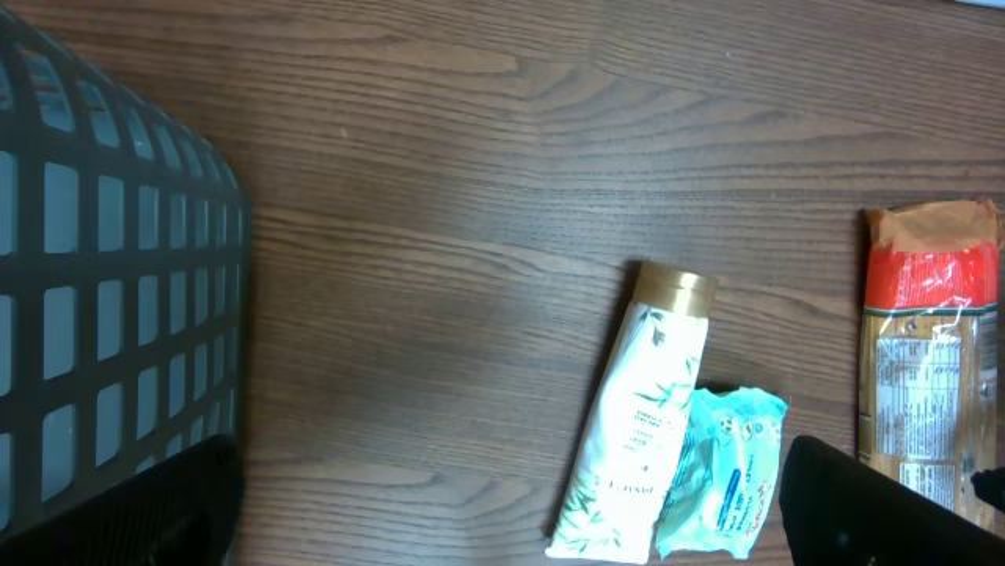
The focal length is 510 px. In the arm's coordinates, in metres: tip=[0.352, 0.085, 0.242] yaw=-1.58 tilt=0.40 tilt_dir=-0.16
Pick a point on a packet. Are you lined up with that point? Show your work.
Packet: pixel (716, 505)
Where the gripper would land: (479, 313)
Error right in the picture ≈ 0.154 m
Error up in the picture ≈ -0.122 m
Picture right, in the arm's axes = (cos(yaw), sin(yaw)) = (cos(-1.58), sin(-1.58)) = (-0.009, -1.000)
Picture up, in the arm's axes = (-sin(yaw), cos(yaw)) = (1.000, -0.009)
Move = error right × picture right + error up × picture up = 0.154 × (-0.009, -1.000) + (-0.122) × (1.000, -0.009) = (-0.123, -0.153) m
Target = tip + move = (0.352, 0.085) + (-0.123, -0.153) = (0.229, -0.068) m
Length of the move = √((-0.123)² + (-0.153)²) = 0.196 m
Lined up (within 0.02 m)? 0.196 ≥ 0.02, so no
